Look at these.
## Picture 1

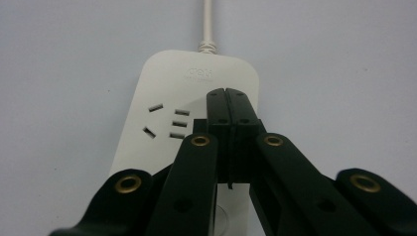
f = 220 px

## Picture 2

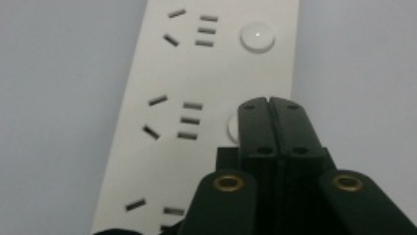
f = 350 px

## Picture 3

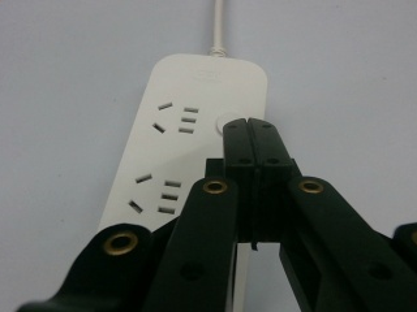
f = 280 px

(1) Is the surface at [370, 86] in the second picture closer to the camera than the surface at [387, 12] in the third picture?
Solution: Yep.
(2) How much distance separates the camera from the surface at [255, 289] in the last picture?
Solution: Approx. 14.2 cm.
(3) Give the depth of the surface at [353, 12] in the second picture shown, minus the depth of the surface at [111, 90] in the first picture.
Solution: 4.1 cm.
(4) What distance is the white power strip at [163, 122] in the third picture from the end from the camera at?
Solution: Approx. 11.3 cm.
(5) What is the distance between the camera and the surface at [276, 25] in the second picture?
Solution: Approx. 15.8 cm.
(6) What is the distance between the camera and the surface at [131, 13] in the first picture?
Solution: Approx. 18.5 cm.
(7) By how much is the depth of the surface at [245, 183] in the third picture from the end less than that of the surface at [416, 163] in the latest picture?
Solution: 7.9 cm.
